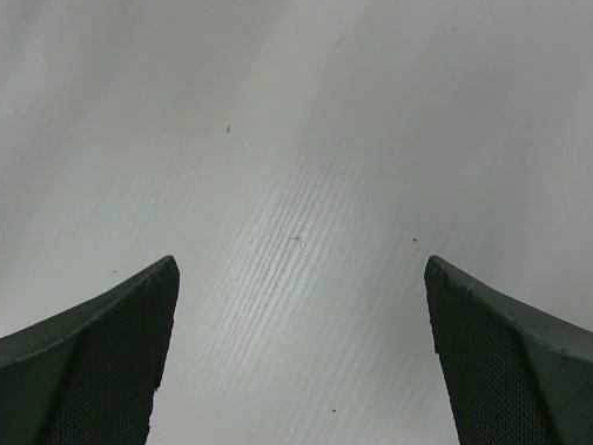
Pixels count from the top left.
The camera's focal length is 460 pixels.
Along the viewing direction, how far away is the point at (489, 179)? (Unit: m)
about 0.242 metres
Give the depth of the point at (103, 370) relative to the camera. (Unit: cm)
about 9.7 centimetres
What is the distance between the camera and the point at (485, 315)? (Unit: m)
about 0.099 metres
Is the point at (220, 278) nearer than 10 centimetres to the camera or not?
no
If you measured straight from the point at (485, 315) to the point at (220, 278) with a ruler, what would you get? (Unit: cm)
about 20.5 centimetres
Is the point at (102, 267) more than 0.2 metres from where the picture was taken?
yes
